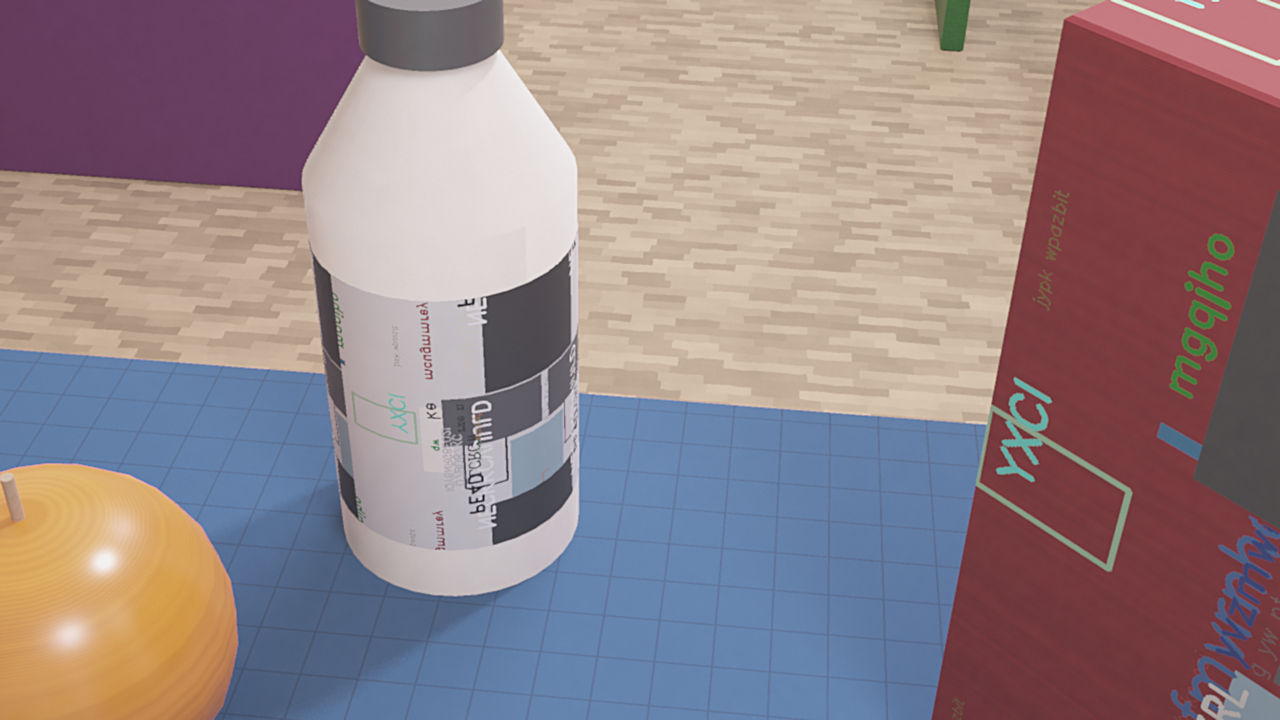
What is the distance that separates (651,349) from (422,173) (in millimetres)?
1263

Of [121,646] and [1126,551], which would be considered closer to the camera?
[1126,551]

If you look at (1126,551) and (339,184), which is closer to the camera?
(1126,551)

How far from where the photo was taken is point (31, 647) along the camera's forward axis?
293mm

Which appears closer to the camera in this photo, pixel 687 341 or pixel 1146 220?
pixel 1146 220

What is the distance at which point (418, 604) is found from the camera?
38.4 centimetres

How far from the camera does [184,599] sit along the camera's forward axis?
0.312m

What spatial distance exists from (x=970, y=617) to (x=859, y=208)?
1.524m

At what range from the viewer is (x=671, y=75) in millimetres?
2071

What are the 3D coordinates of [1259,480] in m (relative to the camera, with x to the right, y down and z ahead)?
(0.096, 0.019, 0.249)

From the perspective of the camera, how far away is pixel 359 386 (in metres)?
0.356

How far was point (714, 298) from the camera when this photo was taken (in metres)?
1.661

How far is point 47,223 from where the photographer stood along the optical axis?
1.754 meters

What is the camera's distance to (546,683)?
0.365m

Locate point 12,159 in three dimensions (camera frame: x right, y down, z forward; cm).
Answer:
(-71.6, -22.9, 182.9)

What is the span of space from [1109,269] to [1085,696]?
8.9 cm

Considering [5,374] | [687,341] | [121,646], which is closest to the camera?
[121,646]

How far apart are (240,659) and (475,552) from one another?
5.9cm

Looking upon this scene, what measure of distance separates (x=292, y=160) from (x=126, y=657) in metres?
1.545

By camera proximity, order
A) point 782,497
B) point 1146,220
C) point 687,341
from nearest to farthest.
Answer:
point 1146,220 → point 782,497 → point 687,341

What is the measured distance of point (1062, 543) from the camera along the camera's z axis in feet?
0.944

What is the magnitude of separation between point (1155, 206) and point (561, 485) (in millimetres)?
181

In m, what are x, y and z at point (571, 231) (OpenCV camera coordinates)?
(-0.015, -0.028, 0.352)
